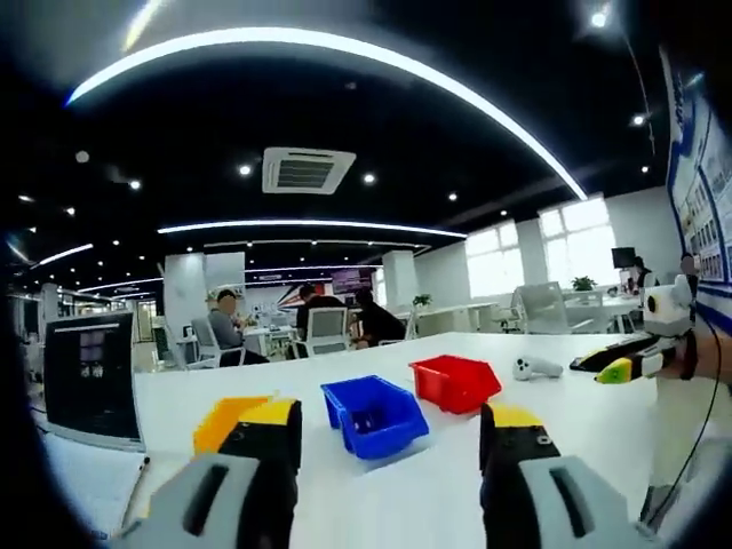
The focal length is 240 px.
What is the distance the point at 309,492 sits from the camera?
20.8 cm

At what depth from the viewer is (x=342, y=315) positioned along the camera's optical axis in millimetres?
2560

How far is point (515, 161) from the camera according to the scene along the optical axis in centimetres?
268.2

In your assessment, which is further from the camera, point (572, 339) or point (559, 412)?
point (572, 339)

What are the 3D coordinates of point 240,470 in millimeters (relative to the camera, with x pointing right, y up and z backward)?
(-42, -52, -48)

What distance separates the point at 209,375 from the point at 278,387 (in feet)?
1.21

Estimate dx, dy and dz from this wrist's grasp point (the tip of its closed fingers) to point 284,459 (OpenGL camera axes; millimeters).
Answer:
(-31, -5, 61)

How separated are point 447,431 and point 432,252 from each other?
6275mm

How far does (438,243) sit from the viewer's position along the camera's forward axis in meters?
5.86

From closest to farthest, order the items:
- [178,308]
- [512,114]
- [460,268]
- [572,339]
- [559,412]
[559,412]
[572,339]
[512,114]
[178,308]
[460,268]

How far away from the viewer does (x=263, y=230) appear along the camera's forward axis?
401.3 centimetres

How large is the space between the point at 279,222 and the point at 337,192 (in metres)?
1.06

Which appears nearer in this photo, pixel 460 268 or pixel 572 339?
pixel 572 339

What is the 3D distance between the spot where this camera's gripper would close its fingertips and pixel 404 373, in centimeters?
61.0

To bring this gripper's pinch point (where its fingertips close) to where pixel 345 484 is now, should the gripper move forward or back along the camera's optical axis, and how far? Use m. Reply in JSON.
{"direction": "forward", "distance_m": 0.103}

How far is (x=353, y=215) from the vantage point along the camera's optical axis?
4187mm

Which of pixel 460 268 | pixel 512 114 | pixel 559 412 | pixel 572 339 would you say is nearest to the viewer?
pixel 559 412

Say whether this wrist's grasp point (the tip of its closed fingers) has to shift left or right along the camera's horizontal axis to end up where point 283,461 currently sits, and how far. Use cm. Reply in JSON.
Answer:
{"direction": "left", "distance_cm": 3.1}

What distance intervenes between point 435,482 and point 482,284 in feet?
18.31

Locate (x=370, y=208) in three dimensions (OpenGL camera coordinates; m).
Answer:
(-0.217, 1.490, -4.002)

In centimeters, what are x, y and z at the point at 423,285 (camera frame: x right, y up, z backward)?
(112.3, 25.7, -653.4)

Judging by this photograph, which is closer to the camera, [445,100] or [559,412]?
[559,412]

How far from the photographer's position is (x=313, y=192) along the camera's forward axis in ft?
8.89

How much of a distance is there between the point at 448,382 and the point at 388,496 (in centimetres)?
23.6

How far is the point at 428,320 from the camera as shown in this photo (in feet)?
13.45

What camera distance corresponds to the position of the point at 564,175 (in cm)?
239.1

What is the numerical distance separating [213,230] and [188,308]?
1.57 meters
